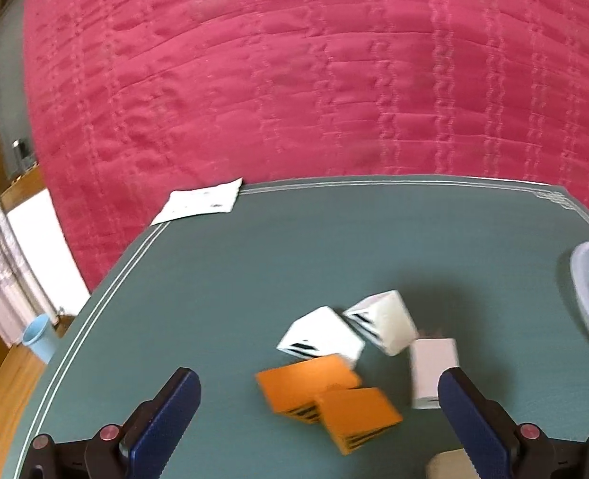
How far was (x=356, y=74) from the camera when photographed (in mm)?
412

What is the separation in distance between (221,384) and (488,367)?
0.195 metres

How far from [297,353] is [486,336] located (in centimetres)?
14.8

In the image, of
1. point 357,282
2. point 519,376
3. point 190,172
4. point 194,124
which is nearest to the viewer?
point 519,376

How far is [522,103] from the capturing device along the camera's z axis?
368 millimetres

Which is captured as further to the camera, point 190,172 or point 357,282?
point 190,172

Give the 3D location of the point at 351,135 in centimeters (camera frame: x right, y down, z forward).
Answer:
(9.1, -17.8, 46.2)

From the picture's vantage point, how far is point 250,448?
143 millimetres

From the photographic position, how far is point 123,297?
295mm

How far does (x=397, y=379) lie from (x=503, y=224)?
276 mm

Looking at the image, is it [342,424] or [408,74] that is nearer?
[342,424]

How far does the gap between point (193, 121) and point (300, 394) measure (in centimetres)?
48.6

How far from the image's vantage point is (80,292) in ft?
2.421

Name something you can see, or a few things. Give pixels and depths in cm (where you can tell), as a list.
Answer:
- cream block (452,477): 9.2 cm
- white paper slip (199,201): 47.5 cm
- red quilted bed (319,84): 42.7 cm
- white charger (433,371): 14.8 cm
- blue cup (40,340)
- green table (224,293): 27.4 cm

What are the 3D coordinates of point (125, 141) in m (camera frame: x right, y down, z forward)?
(-0.344, -0.210, 0.498)

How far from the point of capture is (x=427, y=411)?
143 mm

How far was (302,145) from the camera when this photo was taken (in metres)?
0.479

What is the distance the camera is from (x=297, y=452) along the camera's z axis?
13.7 cm
